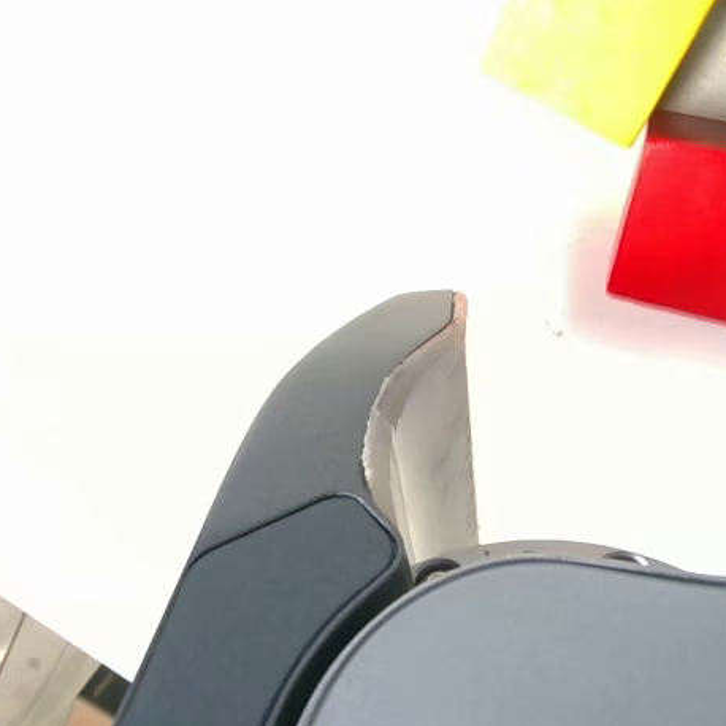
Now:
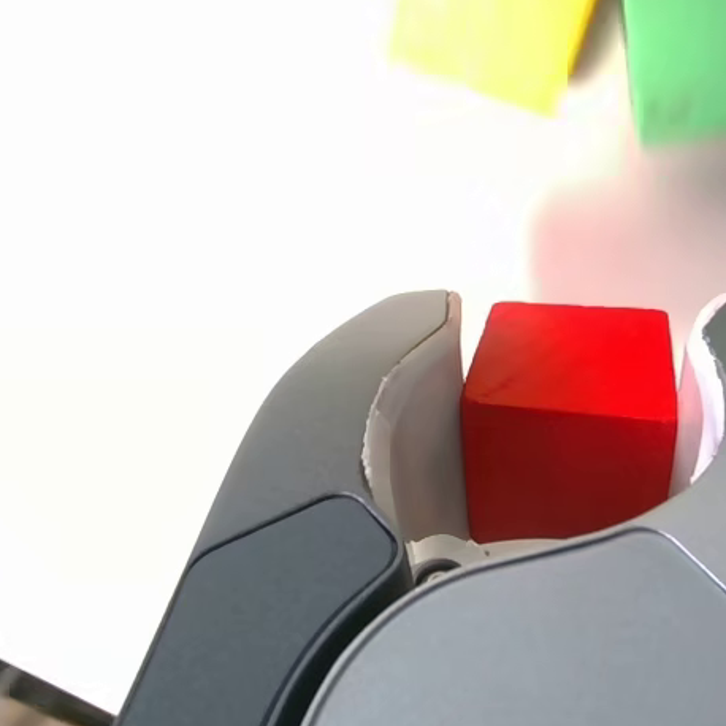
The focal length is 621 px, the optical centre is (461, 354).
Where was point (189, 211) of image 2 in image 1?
[289, 203]
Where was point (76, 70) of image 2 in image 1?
[198, 71]
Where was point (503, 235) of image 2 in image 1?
[595, 224]
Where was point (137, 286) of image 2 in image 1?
[236, 277]
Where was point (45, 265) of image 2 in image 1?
[155, 257]
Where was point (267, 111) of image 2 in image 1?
[369, 104]
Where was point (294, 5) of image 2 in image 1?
[400, 0]
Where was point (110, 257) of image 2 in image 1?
[213, 249]
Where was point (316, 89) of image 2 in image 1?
[416, 81]
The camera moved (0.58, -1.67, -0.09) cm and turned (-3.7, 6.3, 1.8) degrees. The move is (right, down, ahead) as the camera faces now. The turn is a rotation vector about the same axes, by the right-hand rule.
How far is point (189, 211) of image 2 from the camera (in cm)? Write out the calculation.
Match in image 1: (289, 203)
Lens distortion: small
Corrected for the turn = (289, 203) rotated by (3.7, -6.3, -1.8) degrees = (203, 160)
Parallax in y = 160 − 211 = -51 px
Pixels from centre = 160 − 354 = -194 px
Depth = (focal length × move down − pixels from centre × move ahead) / parallax = (621 × (-1.67) − (-194) × (-0.09)) / (-51) = (-1037.07 − 17.46) / (-51) = -1054.53 / (-51) = 20.7 cm
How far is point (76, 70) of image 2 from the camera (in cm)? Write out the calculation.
Match in image 1: (198, 71)
Lens distortion: small
Corrected for the turn = (198, 71) rotated by (3.7, -6.3, -1.8) degrees = (92, 13)
Parallax in y = 13 − 70 = -57 px
Pixels from centre = 13 − 354 = -341 px
Depth = (focal length × move down − pixels from centre × move ahead) / parallax = (621 × (-1.67) − (-341) × (-0.09)) / (-57) = (-1037.07 − 30.69) / (-57) = -1067.76 / (-57) = 18.7 cm
